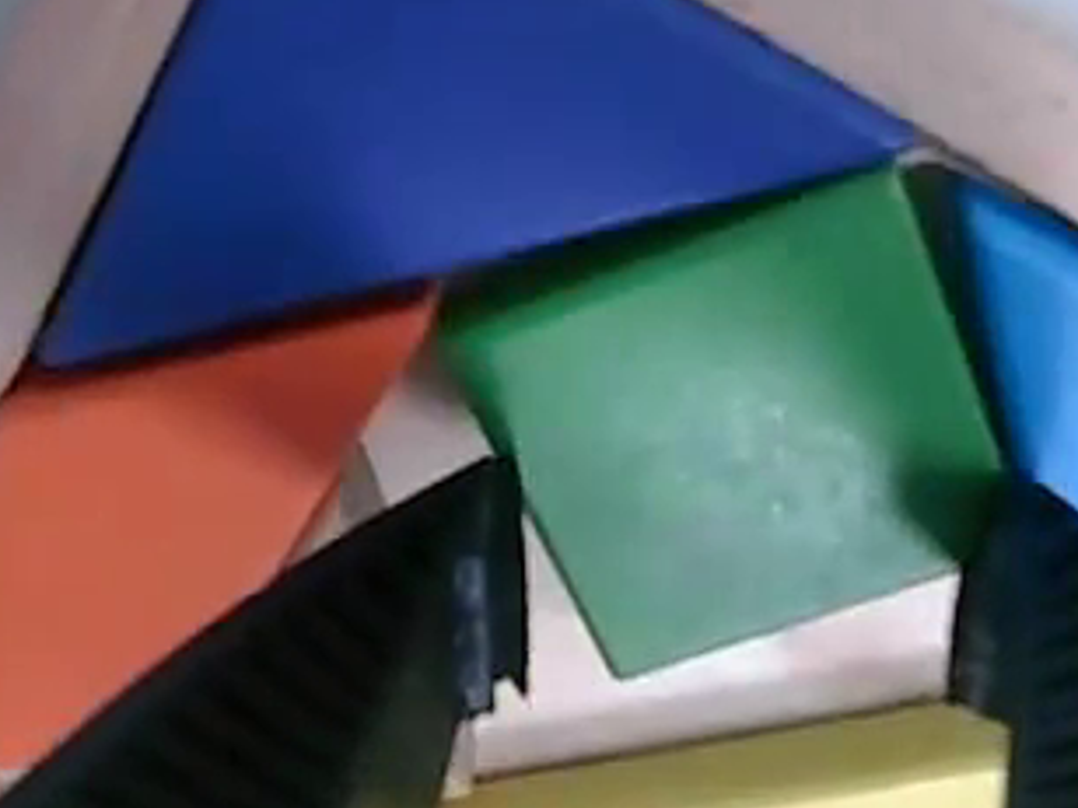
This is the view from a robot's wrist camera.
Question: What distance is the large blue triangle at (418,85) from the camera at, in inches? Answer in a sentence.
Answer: The estimated depth of the large blue triangle at (418,85) from the camera is 4.5 in.

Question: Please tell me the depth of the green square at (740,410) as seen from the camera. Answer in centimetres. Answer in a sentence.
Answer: The green square at (740,410) sits 12.6 cm from the camera.

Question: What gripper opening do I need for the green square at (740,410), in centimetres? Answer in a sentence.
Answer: A gripper closing on the green square at (740,410) needs an opening of about 3.7 cm.

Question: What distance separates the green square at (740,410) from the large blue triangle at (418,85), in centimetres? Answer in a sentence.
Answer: The distance of the green square at (740,410) from the large blue triangle at (418,85) is about 3.7 cm.

